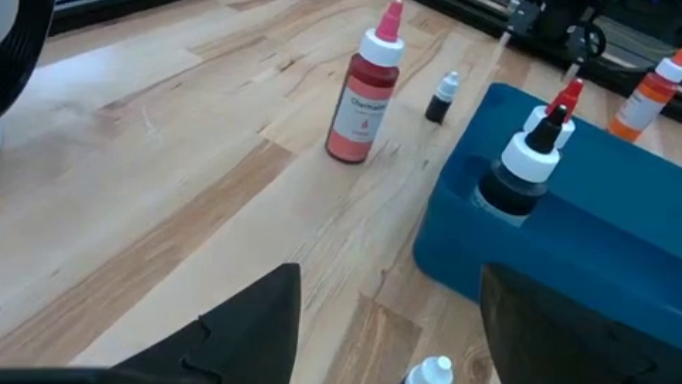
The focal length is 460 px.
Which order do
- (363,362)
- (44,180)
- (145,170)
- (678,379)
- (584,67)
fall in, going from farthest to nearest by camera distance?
(584,67) > (145,170) > (44,180) > (363,362) > (678,379)

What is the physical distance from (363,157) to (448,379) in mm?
199

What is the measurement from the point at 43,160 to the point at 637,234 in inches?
17.74

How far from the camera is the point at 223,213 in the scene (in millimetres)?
283

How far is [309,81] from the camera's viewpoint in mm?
437

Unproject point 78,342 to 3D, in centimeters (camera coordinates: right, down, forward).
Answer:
(-11.6, 6.7, 20.3)

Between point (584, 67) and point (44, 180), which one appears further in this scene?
point (584, 67)

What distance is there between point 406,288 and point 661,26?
3.07 metres

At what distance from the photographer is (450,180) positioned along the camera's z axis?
271mm

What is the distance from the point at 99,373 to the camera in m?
0.04

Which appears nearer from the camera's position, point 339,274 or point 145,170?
point 339,274

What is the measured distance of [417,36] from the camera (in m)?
0.61

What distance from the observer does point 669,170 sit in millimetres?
354

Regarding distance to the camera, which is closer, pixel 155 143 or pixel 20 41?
pixel 20 41

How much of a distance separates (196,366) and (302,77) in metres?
0.40

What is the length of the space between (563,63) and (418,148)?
40.1cm

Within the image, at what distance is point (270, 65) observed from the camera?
43.7cm

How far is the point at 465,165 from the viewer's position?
39.9 centimetres

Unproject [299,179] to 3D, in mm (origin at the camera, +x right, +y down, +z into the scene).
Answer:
(-29, -9, 326)

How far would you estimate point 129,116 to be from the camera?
32.8 centimetres

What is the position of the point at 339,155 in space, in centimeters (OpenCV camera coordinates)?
(-0.1, -2.8, 35.0)

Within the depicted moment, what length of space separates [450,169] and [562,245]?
0.14 meters

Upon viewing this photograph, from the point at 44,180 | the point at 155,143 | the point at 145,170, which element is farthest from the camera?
the point at 155,143
